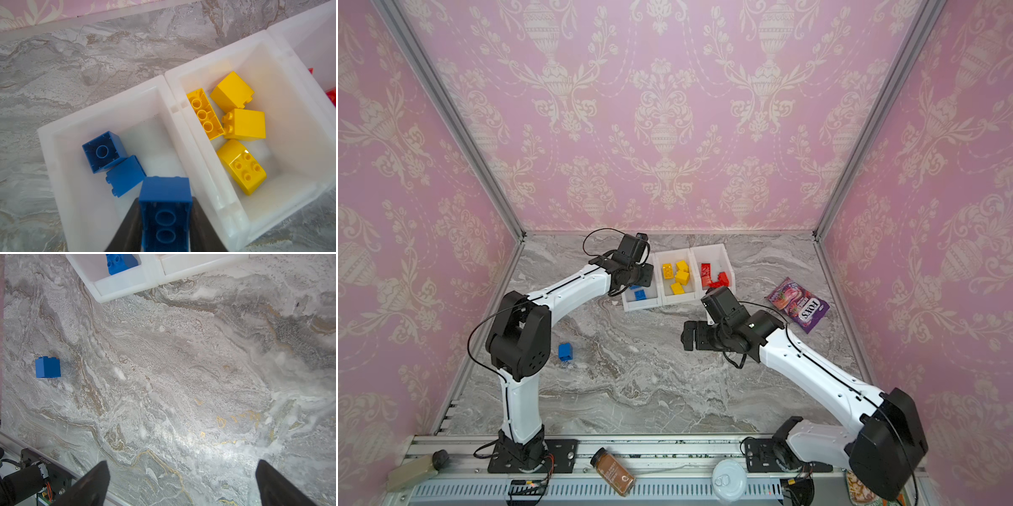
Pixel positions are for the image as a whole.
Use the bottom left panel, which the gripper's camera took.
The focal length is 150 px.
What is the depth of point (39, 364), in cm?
32.7
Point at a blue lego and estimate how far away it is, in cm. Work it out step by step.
Pixel: (48, 367)
Edges: (48, 357), (48, 377)
Span in the image = 377 − 357 = 20 px
True span ≈ 4.3 cm
Distance = focal length × true span / span in the image = 150 × 4.3 / 20 = 32.2 cm
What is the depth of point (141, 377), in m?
0.267
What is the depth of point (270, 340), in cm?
19.1
